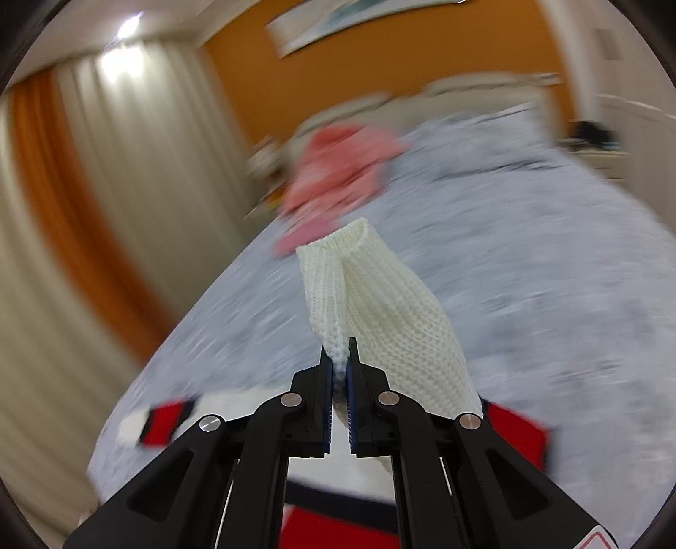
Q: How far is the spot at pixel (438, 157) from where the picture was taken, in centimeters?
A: Its depth is about 105.7cm.
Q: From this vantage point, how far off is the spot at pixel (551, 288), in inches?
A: 15.6in or so.
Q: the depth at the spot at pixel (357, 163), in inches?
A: 47.4in from the camera.
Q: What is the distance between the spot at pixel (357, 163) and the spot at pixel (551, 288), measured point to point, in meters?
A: 1.064m
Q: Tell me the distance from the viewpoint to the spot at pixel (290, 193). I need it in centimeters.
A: Approximately 136.1cm.
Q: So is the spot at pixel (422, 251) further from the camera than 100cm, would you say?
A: Nope.
